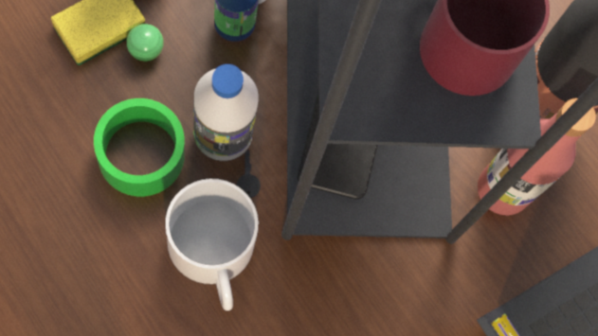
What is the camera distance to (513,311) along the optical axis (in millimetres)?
1105

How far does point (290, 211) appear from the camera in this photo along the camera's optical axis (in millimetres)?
1020

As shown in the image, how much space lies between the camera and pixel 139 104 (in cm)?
109.6

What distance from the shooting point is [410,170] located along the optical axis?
1146mm

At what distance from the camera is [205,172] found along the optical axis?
1131 mm

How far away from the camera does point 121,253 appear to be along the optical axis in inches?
43.14

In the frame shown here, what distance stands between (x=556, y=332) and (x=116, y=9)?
58.0 cm

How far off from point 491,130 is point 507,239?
325 millimetres

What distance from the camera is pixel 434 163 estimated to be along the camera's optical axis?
1151 millimetres

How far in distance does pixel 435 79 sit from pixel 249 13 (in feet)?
1.089

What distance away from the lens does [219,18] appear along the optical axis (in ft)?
3.747

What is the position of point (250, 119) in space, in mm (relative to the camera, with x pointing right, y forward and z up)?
(-48, 1051, 48)

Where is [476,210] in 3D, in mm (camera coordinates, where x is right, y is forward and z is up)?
(169, 1015, -41)

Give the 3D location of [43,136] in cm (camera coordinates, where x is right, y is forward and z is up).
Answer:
(-27.4, 112.5, 3.4)

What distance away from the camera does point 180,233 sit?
1.104m
